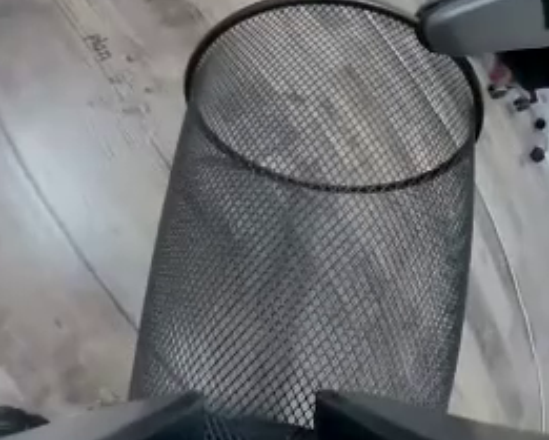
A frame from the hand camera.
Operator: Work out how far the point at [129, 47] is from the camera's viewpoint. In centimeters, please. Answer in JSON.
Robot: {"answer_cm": 30.6}
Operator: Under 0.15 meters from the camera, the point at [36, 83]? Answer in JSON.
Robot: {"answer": false}
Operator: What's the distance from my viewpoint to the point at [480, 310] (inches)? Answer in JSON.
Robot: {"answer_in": 21.0}
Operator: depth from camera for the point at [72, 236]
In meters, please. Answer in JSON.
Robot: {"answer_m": 0.232}
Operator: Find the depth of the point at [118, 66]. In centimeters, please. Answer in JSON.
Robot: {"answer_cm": 29.4}
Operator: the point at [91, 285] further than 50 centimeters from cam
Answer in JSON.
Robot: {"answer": false}
